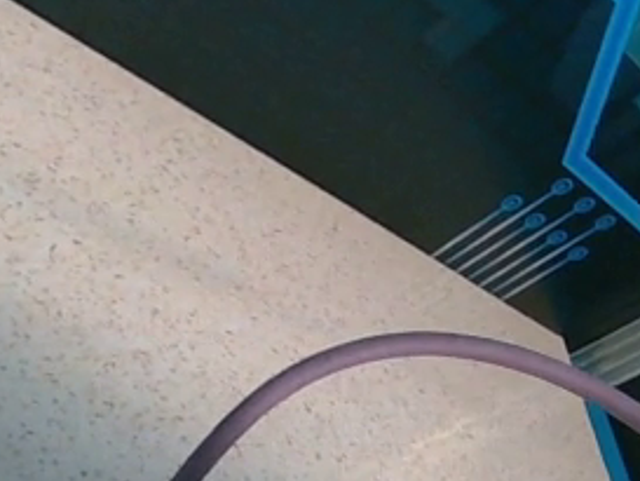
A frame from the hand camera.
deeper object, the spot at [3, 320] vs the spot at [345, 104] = The spot at [345, 104].
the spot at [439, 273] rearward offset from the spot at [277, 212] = 15.7 cm.
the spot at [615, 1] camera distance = 65.1 cm.
